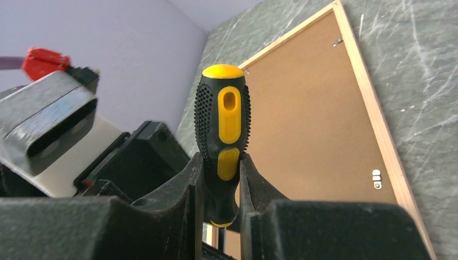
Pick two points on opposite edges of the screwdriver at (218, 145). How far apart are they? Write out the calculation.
Physical size ≈ 2.7 cm
Opposite edges: (197, 145), (247, 145)
Size in pixels = 247 - 197 = 50 px
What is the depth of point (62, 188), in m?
0.14
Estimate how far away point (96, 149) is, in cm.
16.0
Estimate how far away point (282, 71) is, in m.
0.47
